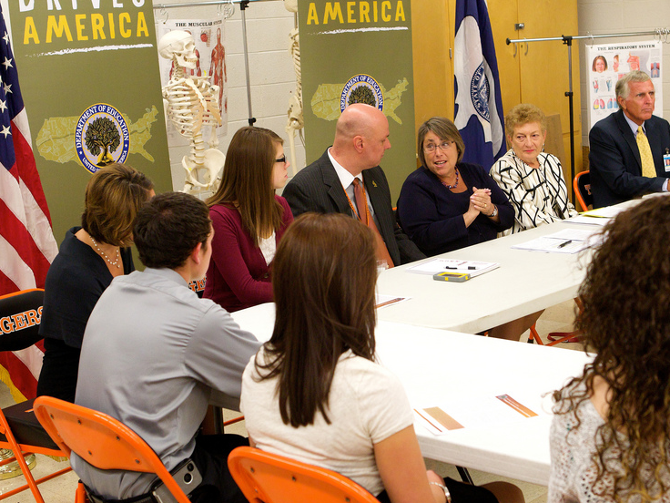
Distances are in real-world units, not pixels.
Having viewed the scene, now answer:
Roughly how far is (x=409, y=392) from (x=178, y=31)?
3.11 m

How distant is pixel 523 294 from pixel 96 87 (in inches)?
92.3

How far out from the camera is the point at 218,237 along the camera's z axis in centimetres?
322

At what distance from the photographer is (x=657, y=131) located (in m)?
4.75

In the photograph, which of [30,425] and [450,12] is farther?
[450,12]

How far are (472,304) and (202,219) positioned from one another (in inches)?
40.5

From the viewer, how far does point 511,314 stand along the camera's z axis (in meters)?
2.74

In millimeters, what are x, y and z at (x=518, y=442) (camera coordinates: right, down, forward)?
(372, 387, 1766)

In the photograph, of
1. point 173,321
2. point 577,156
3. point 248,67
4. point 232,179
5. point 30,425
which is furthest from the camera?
point 577,156

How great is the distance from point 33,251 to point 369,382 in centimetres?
263

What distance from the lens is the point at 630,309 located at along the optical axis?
1.18 m

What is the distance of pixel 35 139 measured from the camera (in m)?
4.01

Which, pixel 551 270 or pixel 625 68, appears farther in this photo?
pixel 625 68

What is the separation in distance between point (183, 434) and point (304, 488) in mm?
590

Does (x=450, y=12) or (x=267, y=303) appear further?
(x=450, y=12)

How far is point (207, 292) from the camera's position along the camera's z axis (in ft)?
10.9

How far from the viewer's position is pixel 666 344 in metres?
1.18

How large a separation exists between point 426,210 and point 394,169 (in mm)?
1518

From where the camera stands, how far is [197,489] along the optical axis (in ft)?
6.91

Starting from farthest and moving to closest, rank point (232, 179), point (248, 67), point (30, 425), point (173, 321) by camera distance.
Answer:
1. point (248, 67)
2. point (232, 179)
3. point (30, 425)
4. point (173, 321)

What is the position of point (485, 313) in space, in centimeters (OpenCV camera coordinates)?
(46, 19, 269)

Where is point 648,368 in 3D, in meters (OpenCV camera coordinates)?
(0.43, 0.16, 1.19)

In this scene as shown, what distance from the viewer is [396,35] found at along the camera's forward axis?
210 inches
